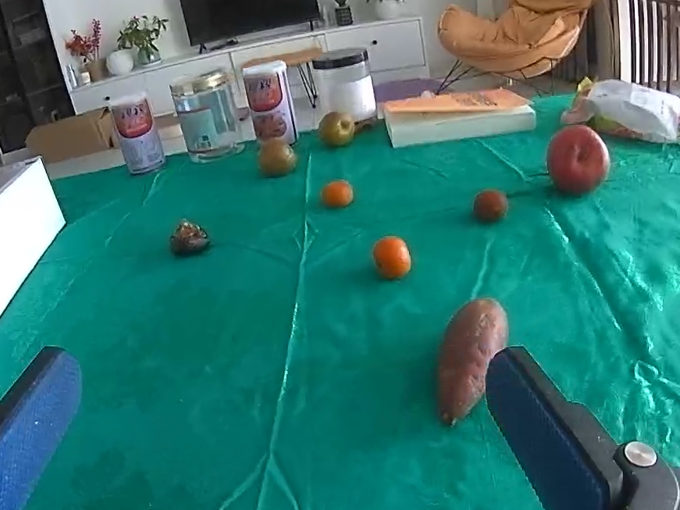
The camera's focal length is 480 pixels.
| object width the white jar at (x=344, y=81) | 3.1 inches. |
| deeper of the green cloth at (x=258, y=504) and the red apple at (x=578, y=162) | The red apple. |
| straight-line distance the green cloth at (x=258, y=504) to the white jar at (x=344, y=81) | 22.4 inches. |
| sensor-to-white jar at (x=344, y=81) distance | 26.1 inches. |
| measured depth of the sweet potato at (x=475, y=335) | 10.0 inches. |
